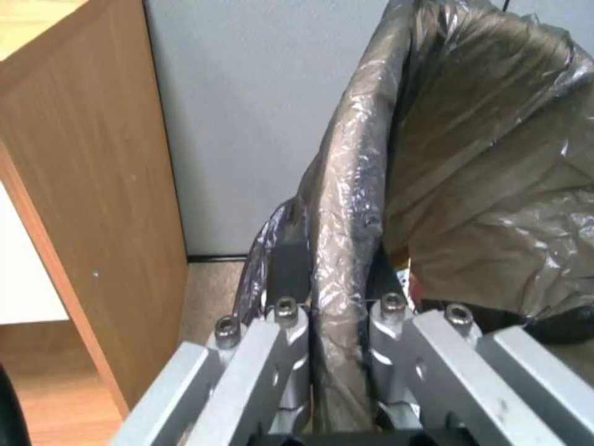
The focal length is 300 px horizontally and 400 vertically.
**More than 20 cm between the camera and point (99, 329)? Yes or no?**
yes

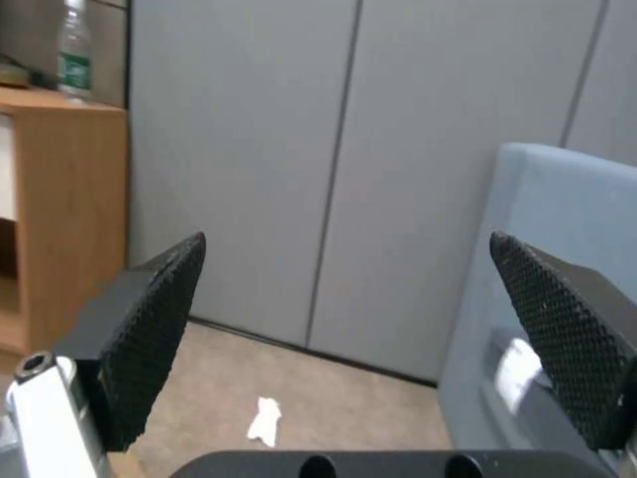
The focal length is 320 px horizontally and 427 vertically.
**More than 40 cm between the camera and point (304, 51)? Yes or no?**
yes

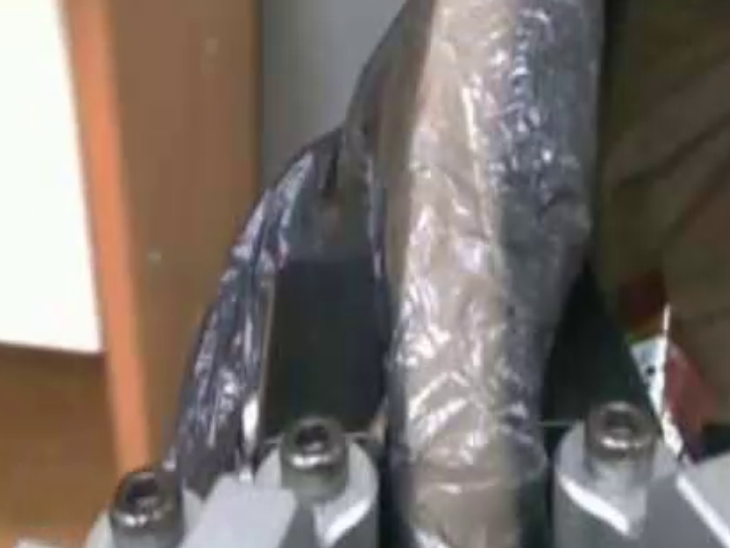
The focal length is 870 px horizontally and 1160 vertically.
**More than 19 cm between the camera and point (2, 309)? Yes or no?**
yes

